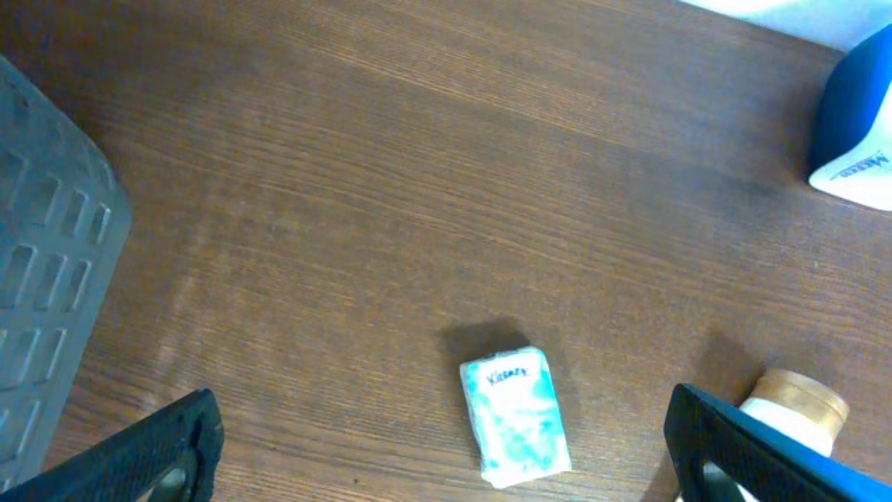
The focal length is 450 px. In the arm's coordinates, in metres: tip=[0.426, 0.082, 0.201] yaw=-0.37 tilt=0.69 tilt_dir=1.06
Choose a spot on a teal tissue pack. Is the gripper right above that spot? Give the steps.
Teal tissue pack: at (506, 381)
Where the gripper would land: (409, 373)
Gap right in the picture ~ 0.059 m
Gap up in the picture ~ -0.003 m
Picture right, in the arm's axes = (cos(yaw), sin(yaw)) = (cos(-0.37), sin(-0.37)) = (0.932, -0.362)
Picture up, in the arm's axes = (-sin(yaw), cos(yaw)) = (0.362, 0.932)
Move = gap right * picture right + gap up * picture up = 0.059 * (0.932, -0.362) + (-0.003) * (0.362, 0.932) = (0.054, -0.024) m
Target = tip + move = (0.426, 0.082) + (0.054, -0.024) = (0.480, 0.058) m
Length of the move = sqrt(0.054**2 + (-0.024)**2) = 0.059 m
Lined up (within 0.02 m)? 0.059 >= 0.02, so no
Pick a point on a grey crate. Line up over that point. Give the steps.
Grey crate: at (63, 197)
Where the gripper would land: (409, 373)
Gap right in the picture ~ -0.169 m
Gap up in the picture ~ 0.082 m
Picture right, in the arm's axes = (cos(yaw), sin(yaw)) = (cos(-0.37), sin(-0.37)) = (0.932, -0.362)
Picture up, in the arm's axes = (-sin(yaw), cos(yaw)) = (0.362, 0.932)
Move = gap right * picture right + gap up * picture up = -0.169 * (0.932, -0.362) + 0.082 * (0.362, 0.932) = (-0.128, 0.138) m
Target = tip + move = (0.426, 0.082) + (-0.128, 0.138) = (0.298, 0.220) m
Length of the move = sqrt((-0.128)**2 + 0.138**2) = 0.188 m
Lined up already (within 0.02 m)? 0.188 >= 0.02, so no
